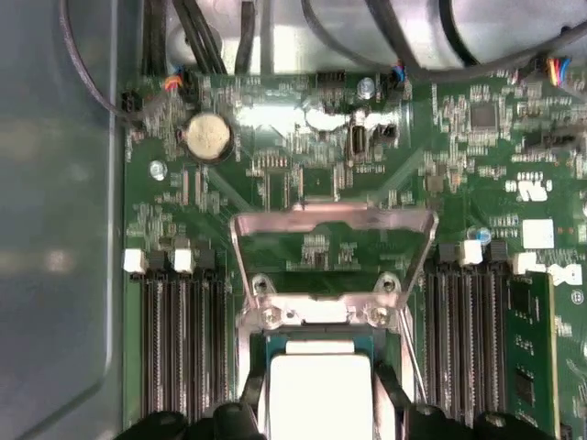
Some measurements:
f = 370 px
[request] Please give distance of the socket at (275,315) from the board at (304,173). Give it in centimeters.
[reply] 6.4 cm
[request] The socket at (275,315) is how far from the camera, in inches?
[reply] 6.2 in
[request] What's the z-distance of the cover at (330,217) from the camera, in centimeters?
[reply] 16.1 cm
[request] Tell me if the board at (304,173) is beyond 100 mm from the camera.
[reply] yes
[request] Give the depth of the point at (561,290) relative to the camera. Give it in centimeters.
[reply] 15.7 cm
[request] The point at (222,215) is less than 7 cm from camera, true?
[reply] no
